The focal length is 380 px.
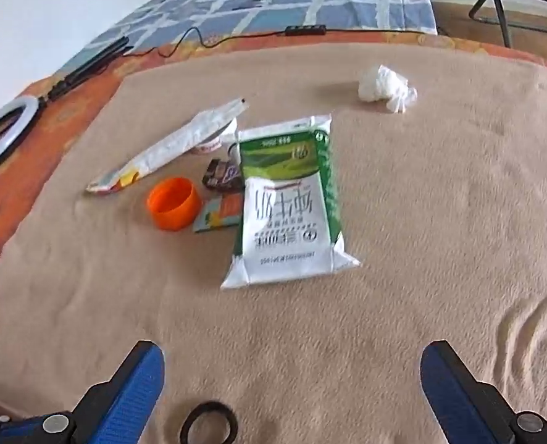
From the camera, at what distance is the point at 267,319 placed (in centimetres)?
25.0

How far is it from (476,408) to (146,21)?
43.89 inches

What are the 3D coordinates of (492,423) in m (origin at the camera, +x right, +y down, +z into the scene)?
(0.048, 0.044, 0.064)

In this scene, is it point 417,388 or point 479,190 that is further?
point 479,190

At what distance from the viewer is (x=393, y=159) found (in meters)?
0.33

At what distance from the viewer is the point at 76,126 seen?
1.745ft

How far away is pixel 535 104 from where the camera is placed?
0.35m

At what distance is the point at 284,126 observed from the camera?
30.9 cm

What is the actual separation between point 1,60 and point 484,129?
1.03 m

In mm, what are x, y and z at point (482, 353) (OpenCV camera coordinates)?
(132, 82, 203)

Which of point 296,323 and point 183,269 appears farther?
point 183,269

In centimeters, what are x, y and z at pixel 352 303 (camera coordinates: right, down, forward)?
(5.3, 5.4, 24.5)

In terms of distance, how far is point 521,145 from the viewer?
0.32 metres

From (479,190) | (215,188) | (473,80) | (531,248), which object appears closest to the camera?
(531,248)

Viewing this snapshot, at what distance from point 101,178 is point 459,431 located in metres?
0.41

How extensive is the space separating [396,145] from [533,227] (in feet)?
0.48

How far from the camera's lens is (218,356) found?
24.2cm

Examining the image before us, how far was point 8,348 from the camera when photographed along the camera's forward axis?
0.28 meters

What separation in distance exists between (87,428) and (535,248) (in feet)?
0.99

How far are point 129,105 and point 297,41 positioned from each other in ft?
0.90

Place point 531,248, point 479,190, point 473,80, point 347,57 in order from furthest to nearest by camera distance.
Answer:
point 347,57
point 473,80
point 479,190
point 531,248

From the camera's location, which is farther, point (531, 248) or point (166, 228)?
point (166, 228)

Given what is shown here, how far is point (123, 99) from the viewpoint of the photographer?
1.701ft
